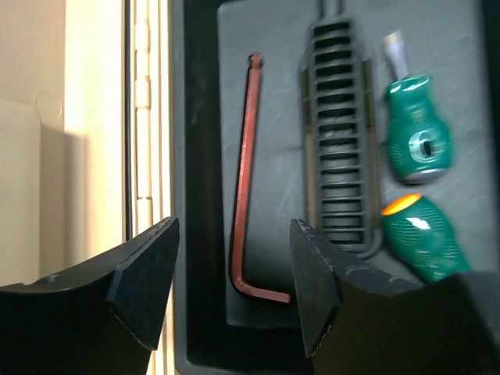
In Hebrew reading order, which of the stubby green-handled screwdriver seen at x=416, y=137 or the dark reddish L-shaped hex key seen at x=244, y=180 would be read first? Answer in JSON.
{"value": "the stubby green-handled screwdriver"}
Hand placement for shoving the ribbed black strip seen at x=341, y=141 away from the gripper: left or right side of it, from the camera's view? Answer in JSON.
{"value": "left"}
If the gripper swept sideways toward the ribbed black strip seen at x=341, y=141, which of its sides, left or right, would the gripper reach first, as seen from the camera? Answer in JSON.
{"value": "left"}
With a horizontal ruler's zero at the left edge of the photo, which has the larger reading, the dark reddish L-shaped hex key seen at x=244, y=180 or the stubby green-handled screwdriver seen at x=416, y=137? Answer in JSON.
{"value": "the stubby green-handled screwdriver"}
